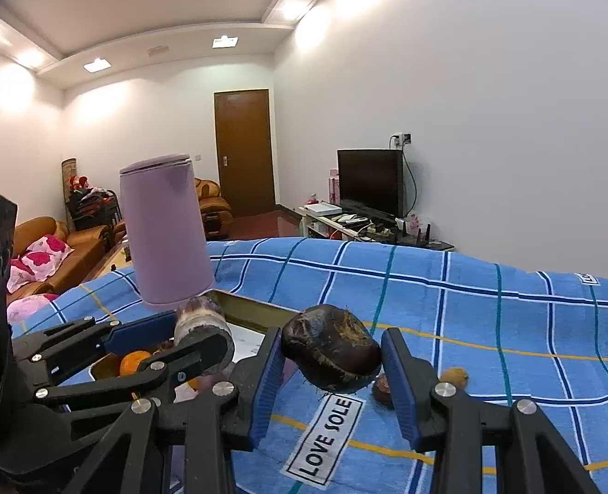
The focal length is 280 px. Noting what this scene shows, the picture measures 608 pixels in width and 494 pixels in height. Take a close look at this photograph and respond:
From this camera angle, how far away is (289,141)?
372.9 cm

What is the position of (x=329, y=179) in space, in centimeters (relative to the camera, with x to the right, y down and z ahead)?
(22.8, -63.2, 257.3)

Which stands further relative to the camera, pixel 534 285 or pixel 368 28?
pixel 368 28

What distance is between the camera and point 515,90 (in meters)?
0.883

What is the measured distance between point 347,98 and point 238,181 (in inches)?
98.73

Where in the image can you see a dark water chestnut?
(332,348)

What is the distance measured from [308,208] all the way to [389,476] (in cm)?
233.9

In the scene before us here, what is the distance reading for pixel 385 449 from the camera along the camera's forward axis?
0.545ft

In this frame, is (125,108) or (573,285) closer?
(573,285)

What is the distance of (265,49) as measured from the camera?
3.667m

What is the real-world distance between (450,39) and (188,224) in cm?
166.3

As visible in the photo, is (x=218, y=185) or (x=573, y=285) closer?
(x=573, y=285)

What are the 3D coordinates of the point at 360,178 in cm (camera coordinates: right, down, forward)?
(41.1, -51.6, 203.6)

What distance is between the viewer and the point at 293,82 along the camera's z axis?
3263mm

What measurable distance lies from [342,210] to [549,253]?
5.416ft

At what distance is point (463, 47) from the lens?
3.481ft

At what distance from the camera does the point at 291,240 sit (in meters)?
0.474

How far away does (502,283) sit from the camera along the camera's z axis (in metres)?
0.294
